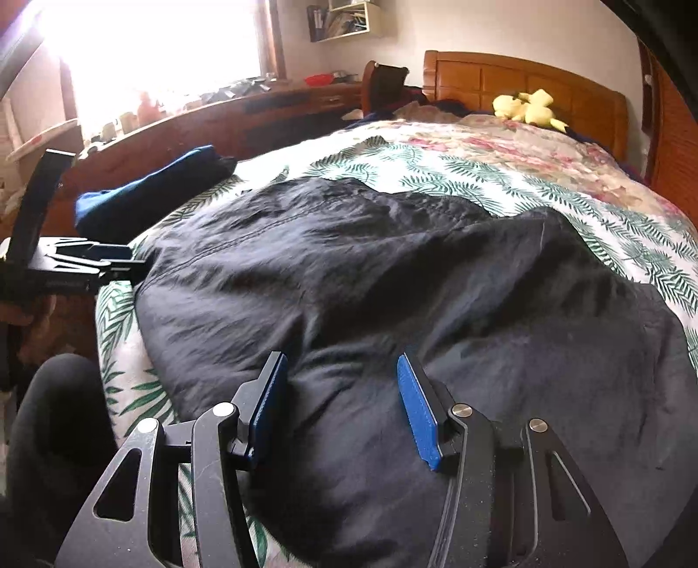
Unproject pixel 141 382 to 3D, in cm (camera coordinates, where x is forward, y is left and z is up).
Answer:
(14.9, 14.7, -6.8)

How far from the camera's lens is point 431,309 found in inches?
5.89

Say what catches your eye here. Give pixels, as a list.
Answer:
- bright window [153,48]
- brown wooden headboard [524,83]

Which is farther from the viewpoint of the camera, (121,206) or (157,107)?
(157,107)

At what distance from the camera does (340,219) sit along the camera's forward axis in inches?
8.72

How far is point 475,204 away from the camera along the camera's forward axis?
0.276 meters

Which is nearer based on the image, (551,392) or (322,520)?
(322,520)

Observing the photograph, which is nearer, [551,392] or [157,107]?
[551,392]

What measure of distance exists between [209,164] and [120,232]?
222mm

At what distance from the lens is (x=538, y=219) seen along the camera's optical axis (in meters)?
0.175

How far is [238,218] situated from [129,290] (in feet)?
0.489

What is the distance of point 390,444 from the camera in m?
0.098

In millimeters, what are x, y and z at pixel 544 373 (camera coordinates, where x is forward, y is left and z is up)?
(108, -109, -44)

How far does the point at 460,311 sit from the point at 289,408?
0.105 m

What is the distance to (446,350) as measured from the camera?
132 mm

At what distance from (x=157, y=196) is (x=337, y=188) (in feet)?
1.167

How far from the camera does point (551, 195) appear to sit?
37.7 cm

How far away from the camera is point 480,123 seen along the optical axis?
1.078 metres
